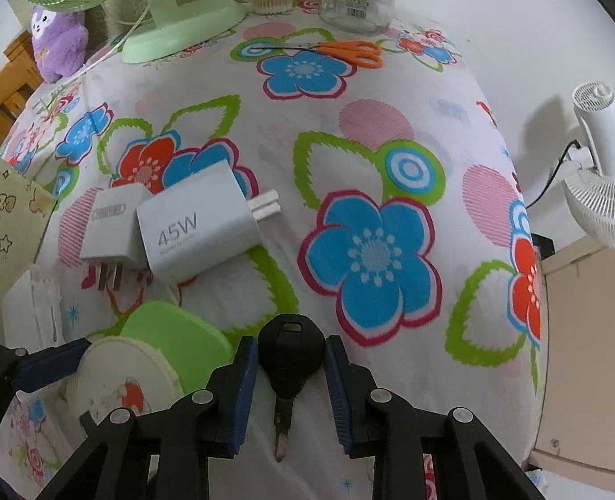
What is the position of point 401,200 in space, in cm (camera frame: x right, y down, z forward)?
(5.6, -3.0, 15.4)

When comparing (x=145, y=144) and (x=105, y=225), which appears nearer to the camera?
(x=105, y=225)

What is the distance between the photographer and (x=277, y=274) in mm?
138

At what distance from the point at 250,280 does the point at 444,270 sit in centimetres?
10.6

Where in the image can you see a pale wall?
(515, 38)

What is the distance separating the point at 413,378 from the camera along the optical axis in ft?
0.394

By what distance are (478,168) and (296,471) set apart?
0.731 feet

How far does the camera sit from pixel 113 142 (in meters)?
0.177

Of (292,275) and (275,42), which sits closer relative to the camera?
(292,275)

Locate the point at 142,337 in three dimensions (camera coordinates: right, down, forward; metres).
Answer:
(-0.086, 0.044, 0.119)

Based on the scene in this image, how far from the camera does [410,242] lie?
0.145 meters

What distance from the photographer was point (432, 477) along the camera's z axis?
95 mm

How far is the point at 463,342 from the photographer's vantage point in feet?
0.413

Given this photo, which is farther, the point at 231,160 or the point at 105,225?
the point at 231,160

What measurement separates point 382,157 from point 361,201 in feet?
0.124

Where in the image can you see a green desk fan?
(167,19)

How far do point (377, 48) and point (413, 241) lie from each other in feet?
0.709

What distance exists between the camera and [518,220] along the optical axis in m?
0.154

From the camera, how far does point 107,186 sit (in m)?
0.161

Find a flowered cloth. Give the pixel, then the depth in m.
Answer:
(382, 157), 0.165 m
